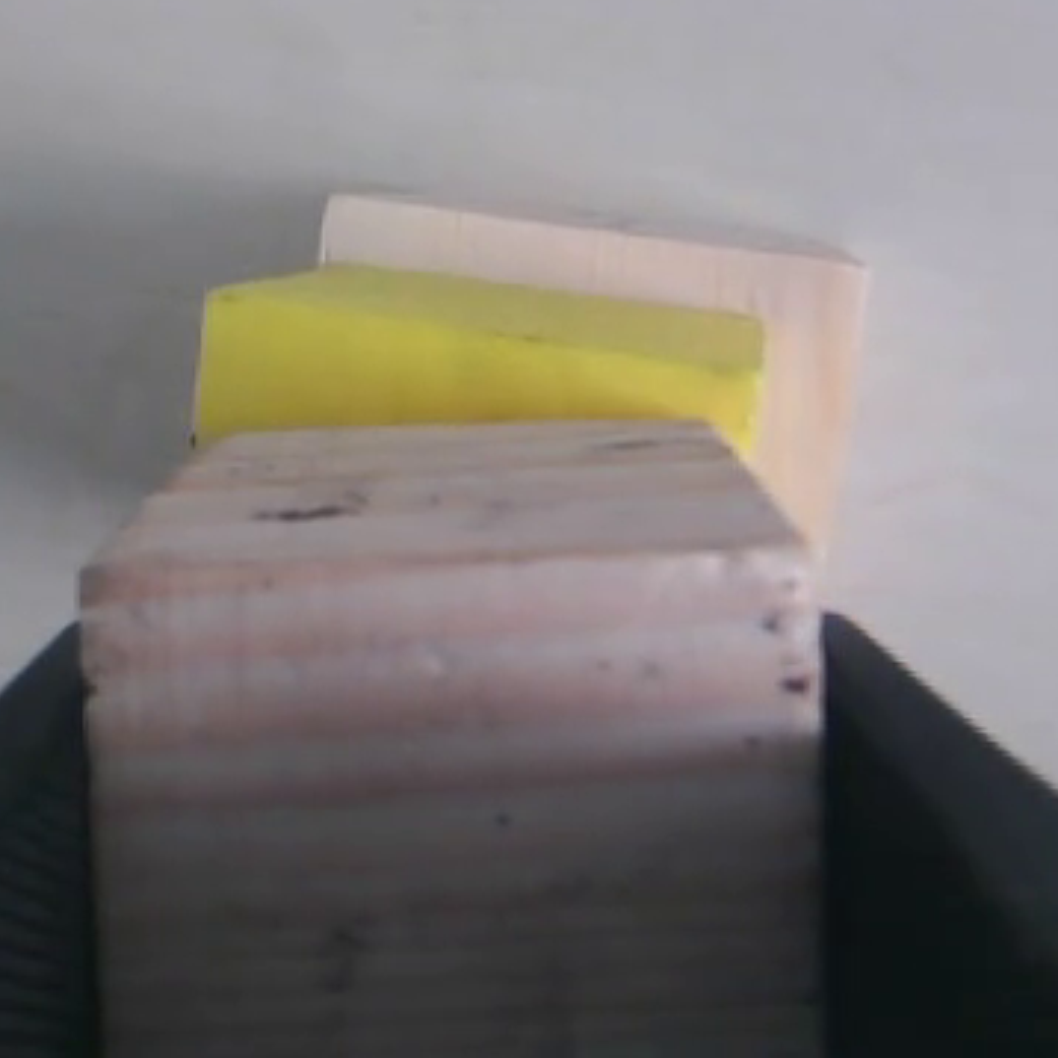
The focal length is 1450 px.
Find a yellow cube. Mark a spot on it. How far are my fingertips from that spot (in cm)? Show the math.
Where the fingertips would meet: pixel (457, 732), depth ≈ 12.0 cm
Yellow cube: pixel (341, 347), depth ≈ 15.7 cm
Forward = object depth − fingertip depth = 15.7 − 12.0 = 3.7 cm
Right of the fingertips ≈ -1.2 cm
Down from the fingertips ≈ -3.1 cm
Distance = √(forward² + right² + down²) = √(3.7² + (-1.2)² + (-3.1)²) = 5.0 cm
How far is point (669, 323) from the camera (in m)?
0.180
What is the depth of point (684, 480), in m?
0.118
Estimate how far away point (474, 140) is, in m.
0.291
